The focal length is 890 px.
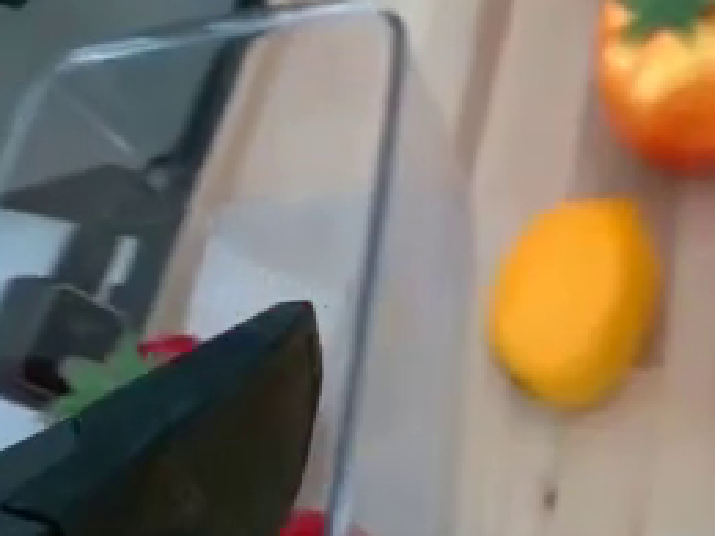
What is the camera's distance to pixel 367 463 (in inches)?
9.80

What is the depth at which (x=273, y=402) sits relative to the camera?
9.6 centimetres

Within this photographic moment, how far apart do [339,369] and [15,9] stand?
2.055m

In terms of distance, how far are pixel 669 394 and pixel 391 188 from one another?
0.408 feet

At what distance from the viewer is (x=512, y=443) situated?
32.1 centimetres

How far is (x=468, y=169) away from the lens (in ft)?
1.254

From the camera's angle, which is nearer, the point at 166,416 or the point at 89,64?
the point at 166,416

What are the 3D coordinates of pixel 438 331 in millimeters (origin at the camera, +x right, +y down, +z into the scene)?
(31, 23, 329)

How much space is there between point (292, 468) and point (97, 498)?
35 mm

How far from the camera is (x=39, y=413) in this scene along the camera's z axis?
15.80 inches

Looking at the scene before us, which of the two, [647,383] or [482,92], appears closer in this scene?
[647,383]

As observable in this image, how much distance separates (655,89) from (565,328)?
3.49 inches

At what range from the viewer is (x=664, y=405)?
301 mm

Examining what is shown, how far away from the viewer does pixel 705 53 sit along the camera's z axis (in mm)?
282

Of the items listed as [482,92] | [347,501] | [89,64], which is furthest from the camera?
[482,92]

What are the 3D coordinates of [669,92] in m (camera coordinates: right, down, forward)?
(0.106, -0.060, 0.288)

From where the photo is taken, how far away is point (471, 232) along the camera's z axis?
1.200 ft

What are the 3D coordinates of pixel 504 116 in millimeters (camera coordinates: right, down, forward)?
(65, -67, 386)

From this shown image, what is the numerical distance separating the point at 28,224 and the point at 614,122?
0.234 metres

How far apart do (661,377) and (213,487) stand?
0.251 meters

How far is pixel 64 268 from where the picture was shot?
1.300ft

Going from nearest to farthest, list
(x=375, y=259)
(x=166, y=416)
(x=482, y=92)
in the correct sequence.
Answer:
1. (x=166, y=416)
2. (x=375, y=259)
3. (x=482, y=92)

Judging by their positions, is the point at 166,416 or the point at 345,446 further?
the point at 345,446
